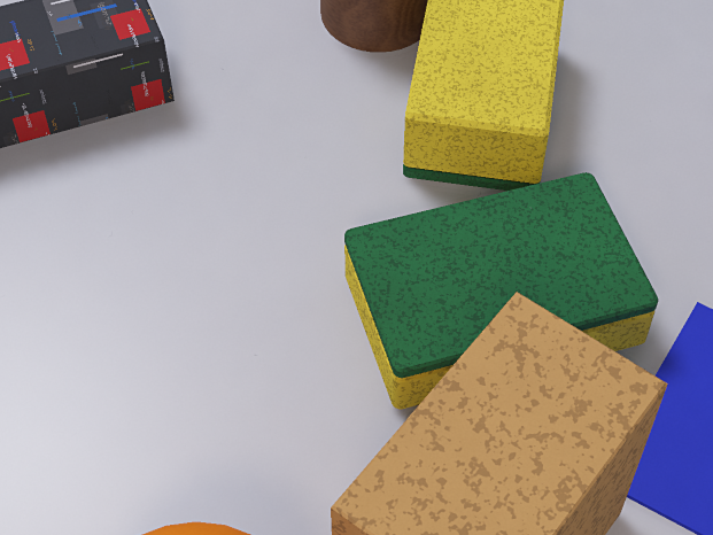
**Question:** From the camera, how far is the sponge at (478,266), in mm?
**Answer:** approx. 496 mm

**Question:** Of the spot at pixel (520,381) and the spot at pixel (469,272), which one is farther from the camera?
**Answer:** the spot at pixel (469,272)

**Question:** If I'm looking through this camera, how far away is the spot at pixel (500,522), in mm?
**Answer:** approx. 368 mm

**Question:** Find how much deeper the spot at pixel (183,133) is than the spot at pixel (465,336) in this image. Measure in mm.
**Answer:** approx. 97 mm

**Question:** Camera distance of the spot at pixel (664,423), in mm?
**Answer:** approx. 487 mm

